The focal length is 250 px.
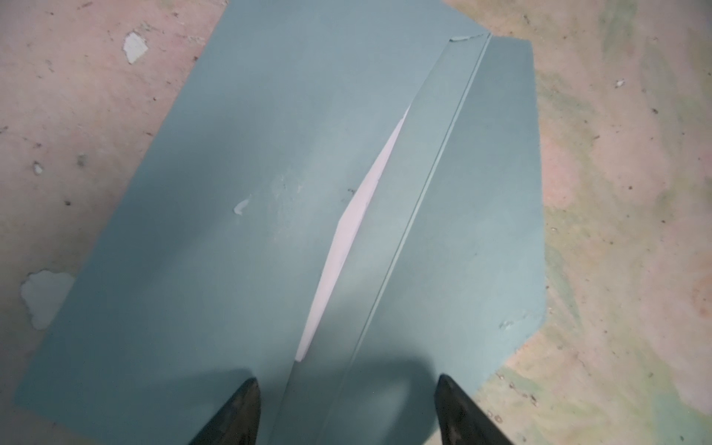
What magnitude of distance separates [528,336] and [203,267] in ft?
0.469

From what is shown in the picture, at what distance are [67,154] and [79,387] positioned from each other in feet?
0.278

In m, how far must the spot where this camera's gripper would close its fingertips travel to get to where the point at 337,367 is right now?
0.009

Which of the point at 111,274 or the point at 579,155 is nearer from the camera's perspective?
the point at 111,274

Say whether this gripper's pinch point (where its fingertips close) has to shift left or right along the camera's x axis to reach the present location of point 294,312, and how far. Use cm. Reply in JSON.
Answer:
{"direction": "left", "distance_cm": 2.0}

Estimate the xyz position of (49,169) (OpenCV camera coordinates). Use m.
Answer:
(-0.117, -0.028, 0.099)

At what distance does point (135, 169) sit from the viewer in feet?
0.334

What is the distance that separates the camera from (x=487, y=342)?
10.8cm

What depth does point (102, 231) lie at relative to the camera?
0.099 m

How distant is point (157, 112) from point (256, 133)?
4.1cm

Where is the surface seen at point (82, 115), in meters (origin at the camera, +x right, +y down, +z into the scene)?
(-0.107, -0.049, 0.101)

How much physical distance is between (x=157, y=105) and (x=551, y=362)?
203 mm

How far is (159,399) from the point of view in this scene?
0.095m

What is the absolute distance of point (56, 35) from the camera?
0.337 ft

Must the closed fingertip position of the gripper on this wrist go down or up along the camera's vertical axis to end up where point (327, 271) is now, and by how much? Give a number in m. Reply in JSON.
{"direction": "up", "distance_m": 0.040}

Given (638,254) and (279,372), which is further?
(638,254)

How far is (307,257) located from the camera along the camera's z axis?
10.4cm

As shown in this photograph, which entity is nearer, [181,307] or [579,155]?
[181,307]

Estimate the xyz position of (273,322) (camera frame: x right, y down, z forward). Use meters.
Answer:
(-0.029, 0.030, 0.101)

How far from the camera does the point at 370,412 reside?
0.101 metres

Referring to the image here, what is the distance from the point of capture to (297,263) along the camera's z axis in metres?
0.104

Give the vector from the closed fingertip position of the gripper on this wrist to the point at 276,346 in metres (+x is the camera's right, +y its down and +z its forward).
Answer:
(-0.027, -0.012, 0.006)

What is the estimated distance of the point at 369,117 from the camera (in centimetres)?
11.1

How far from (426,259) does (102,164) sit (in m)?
0.138

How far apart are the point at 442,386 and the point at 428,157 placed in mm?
85
